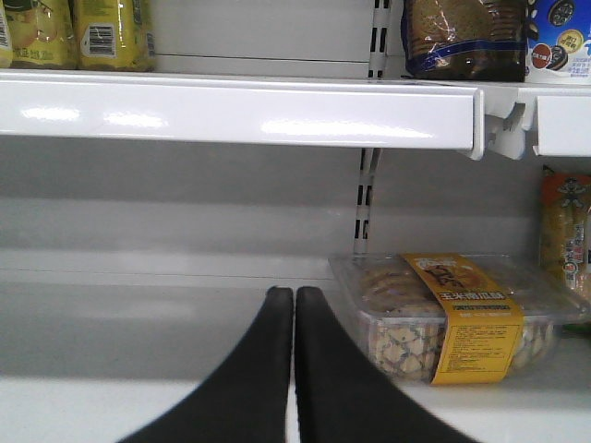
What's the range from the camera to the point at <75, 114> in cm? Return JSON.
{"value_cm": 23.8}
Please compare the point at <361, 194> and the point at <522, 362> and say which is nearer to the camera. Return JSON.
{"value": "point at <522, 362>"}
Looking at this photo, would you say the point at <456, 297> is nearer to the camera than the point at <8, 261>? Return JSON.
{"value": true}
Report the depth value at the point at <242, 309>. Report lengths in cm. Return JSON.
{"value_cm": 59.8}
how far away is the point at <513, 213> from the camera in this shot
Report lengths in cm. Return JSON.
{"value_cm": 60.8}
Using depth, how far is the point at <361, 194> from the point at <75, 114> in cm? Return JSON.
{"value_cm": 41.8}
